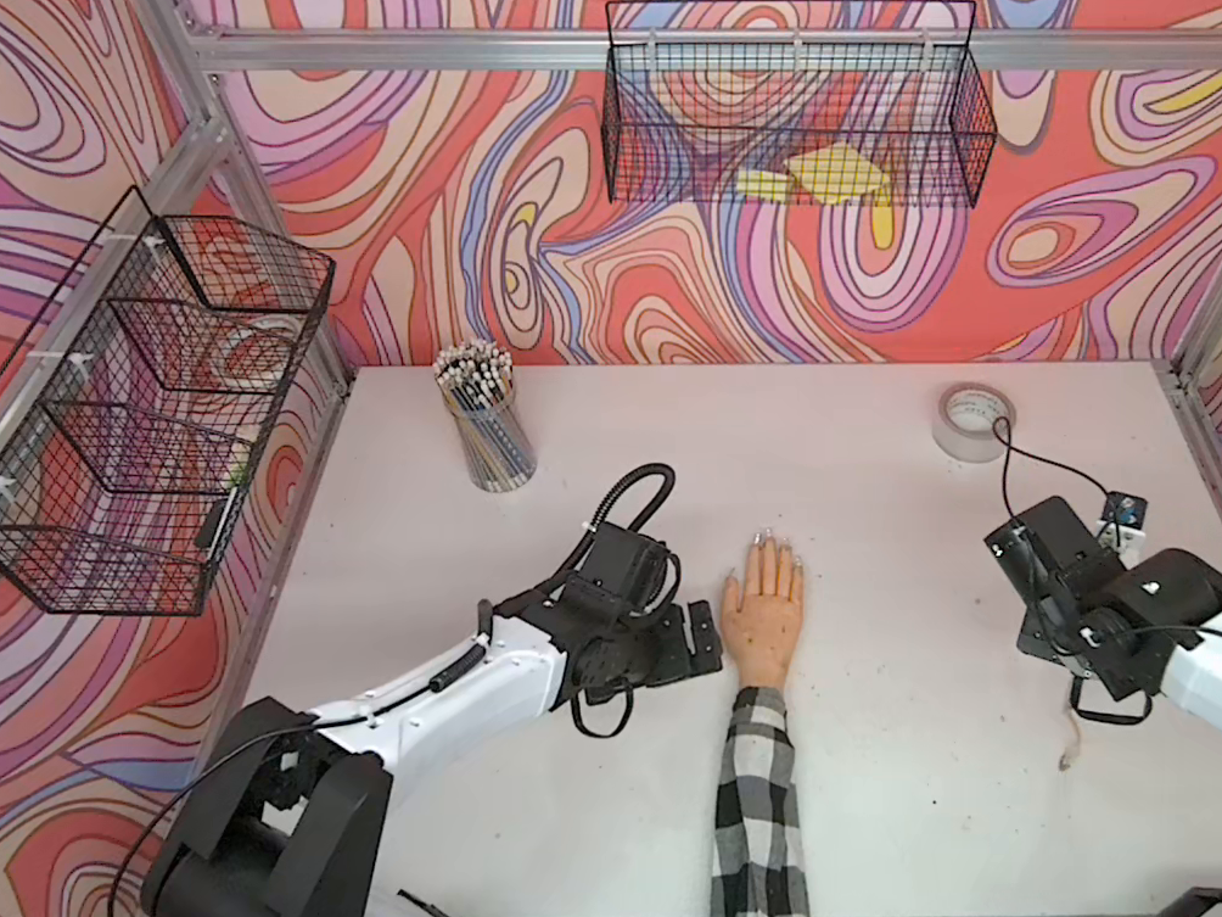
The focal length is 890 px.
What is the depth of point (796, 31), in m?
0.916
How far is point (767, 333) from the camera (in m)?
1.233
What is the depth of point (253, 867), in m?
0.449
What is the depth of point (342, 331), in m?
1.213
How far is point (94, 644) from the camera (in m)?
0.797
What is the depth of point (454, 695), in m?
0.533
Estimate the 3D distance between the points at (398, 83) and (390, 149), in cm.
8.2
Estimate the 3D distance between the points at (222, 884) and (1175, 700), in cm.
53.7
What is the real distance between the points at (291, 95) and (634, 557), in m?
0.662
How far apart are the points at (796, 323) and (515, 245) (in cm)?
38.4
